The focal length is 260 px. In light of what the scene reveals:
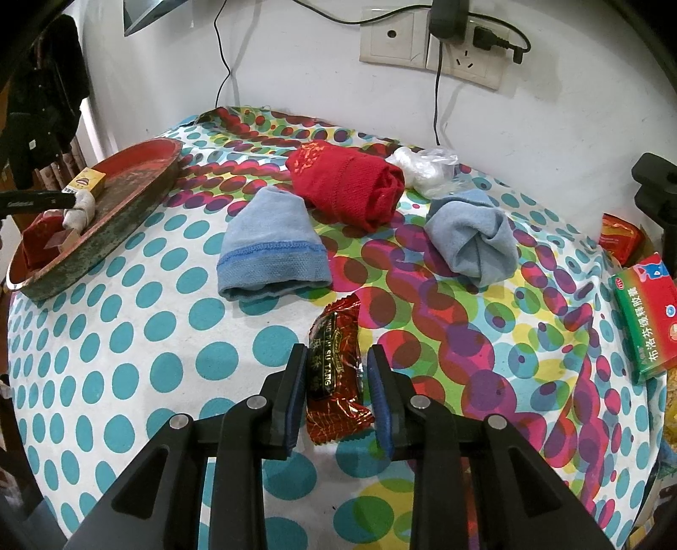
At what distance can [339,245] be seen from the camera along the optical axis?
18.2 centimetres

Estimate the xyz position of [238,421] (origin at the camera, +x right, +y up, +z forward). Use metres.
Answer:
(-0.030, -0.040, 0.067)

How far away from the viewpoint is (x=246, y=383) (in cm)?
11.9

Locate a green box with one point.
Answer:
(643, 325)

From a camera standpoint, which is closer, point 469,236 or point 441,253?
point 469,236

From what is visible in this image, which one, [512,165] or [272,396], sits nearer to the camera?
[272,396]

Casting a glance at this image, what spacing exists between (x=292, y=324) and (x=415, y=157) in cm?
18.3

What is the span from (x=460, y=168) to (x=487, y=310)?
0.664 ft

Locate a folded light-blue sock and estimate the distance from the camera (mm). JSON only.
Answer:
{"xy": [271, 250], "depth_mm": 131}

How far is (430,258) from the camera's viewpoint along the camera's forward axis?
0.18 metres

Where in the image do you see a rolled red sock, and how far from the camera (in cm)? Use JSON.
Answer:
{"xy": [350, 186], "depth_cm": 16.6}

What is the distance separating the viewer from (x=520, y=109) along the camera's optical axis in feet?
0.60

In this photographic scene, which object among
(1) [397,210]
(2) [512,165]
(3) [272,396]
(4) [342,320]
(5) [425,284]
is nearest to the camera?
(3) [272,396]

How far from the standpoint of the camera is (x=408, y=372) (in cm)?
12.5

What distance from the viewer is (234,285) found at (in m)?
0.13

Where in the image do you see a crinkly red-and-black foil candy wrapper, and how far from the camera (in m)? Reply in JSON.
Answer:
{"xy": [336, 372], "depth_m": 0.103}

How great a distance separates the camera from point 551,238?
0.20m

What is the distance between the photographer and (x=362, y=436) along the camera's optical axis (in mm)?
104

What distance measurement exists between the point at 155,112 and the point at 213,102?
1.034ft

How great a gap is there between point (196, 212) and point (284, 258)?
0.14 metres

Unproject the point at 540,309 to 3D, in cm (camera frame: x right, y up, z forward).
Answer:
(14.9, -1.6, 14.8)
